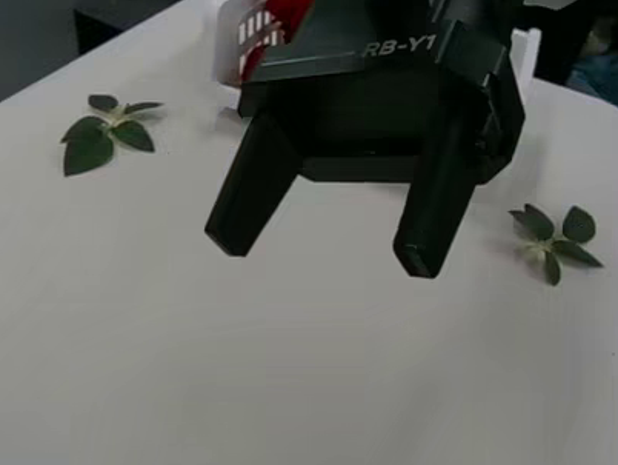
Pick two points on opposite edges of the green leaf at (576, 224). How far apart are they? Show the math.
True size ~ 3.7 cm
Opposite edges: (565, 219), (594, 233)
Size in the image = sqrt((594 - 565)**2 + (233 - 219)**2) = 32 px
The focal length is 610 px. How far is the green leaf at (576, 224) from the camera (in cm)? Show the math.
Depth = focal length * true size / size in the image = 610 * 3.7 / 32 = 70.5 cm
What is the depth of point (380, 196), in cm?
67.5
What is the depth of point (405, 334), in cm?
53.3
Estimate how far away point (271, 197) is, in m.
0.26
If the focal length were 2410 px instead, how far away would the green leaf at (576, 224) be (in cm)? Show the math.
Depth = focal length * true size / size in the image = 2410 * 3.7 / 32 = 278.7 cm
